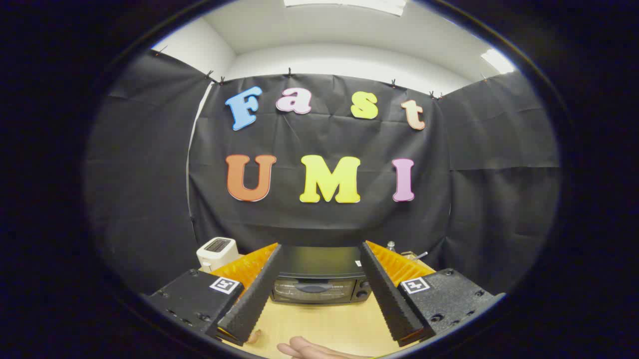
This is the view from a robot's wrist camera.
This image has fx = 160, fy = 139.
Which one is less deep in the scene, the small white toaster at (216, 252) or the point at (338, 67)?
Answer:
the small white toaster at (216, 252)
So how far away from us is the point at (413, 93) in this picture?
Answer:
approx. 42.6 inches
So how far away from us is the toaster oven at (320, 279) in this picture?
Answer:
approx. 14.9 inches
What's the distance from my viewpoint to the point at (373, 200)?
Answer:
approx. 36.5 inches
Estimate how far from the lens the point at (445, 213) is.
Answer:
approx. 37.0 inches
